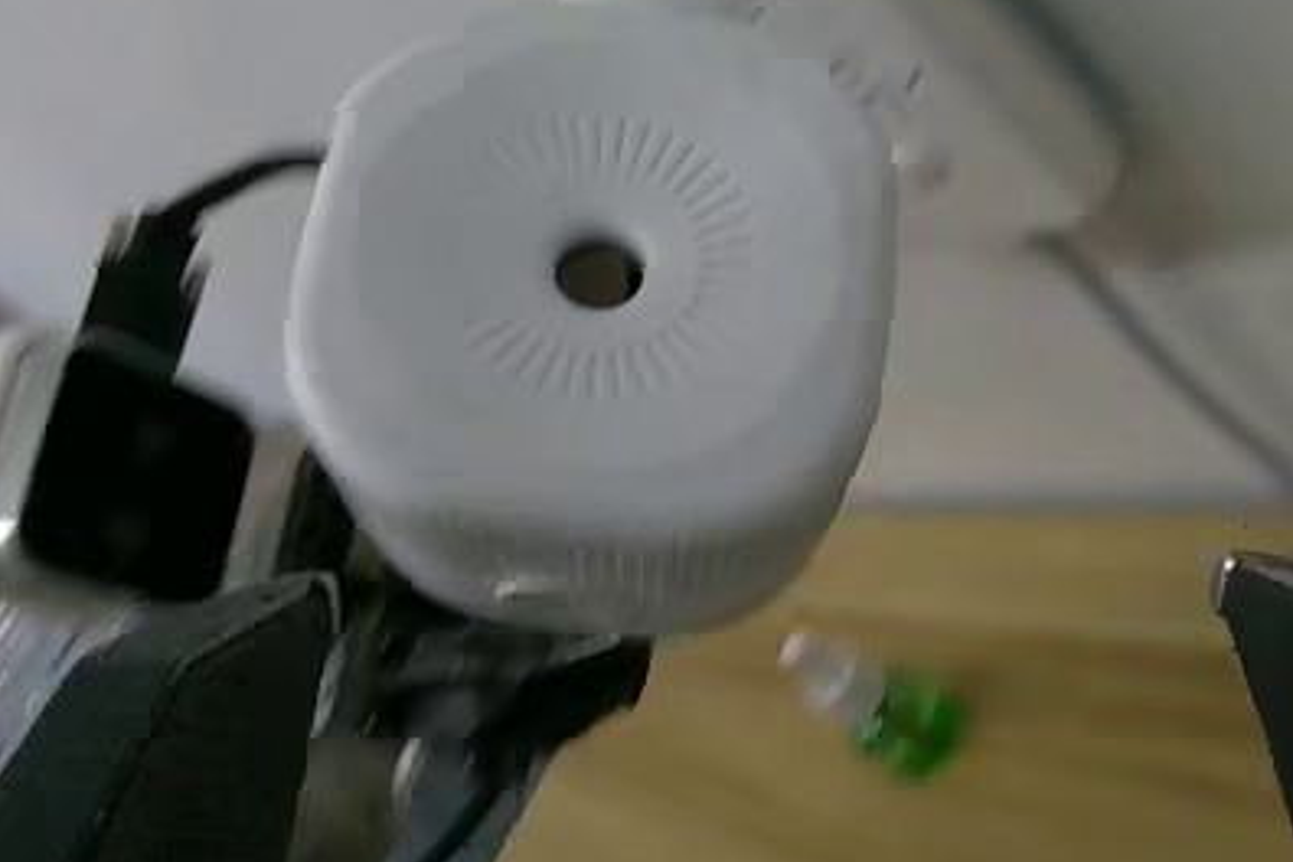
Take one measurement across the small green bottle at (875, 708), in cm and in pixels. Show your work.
True span: about 7.9 cm
Opposite edges: (780, 661), (955, 748)
Apparent span = sqrt((955 - 780)^2 + (748 - 661)^2) = 195 px
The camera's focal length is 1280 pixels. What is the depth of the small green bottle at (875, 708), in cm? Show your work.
Depth = focal length * true span / apparent span = 1280 * 7.9 / 195 = 51.9 cm
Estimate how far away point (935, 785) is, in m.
0.500
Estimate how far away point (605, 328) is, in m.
0.119
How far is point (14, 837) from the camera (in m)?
0.064
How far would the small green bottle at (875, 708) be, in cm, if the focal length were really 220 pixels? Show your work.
Depth = focal length * true span / apparent span = 220 * 7.9 / 195 = 8.9 cm
